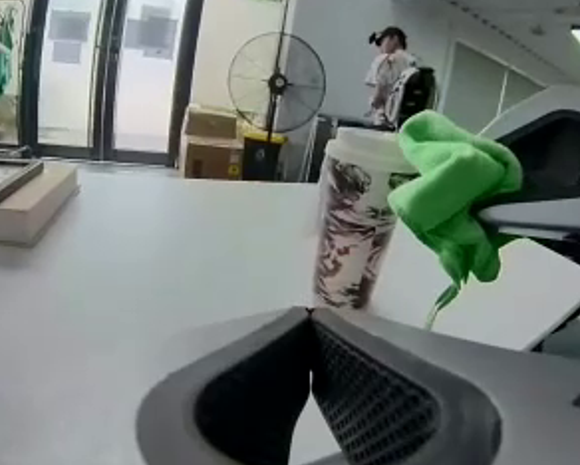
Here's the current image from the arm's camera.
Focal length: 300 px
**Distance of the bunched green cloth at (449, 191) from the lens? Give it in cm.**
Around 15.2 centimeters

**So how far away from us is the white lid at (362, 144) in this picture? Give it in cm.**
Around 24.1 centimeters

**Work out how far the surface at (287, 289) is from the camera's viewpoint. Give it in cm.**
Around 35.3 centimeters

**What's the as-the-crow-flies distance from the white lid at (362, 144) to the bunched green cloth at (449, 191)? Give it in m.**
Around 0.107 meters

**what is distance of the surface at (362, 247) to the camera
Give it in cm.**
Around 27.7 centimeters

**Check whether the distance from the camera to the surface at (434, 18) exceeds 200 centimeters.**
Yes

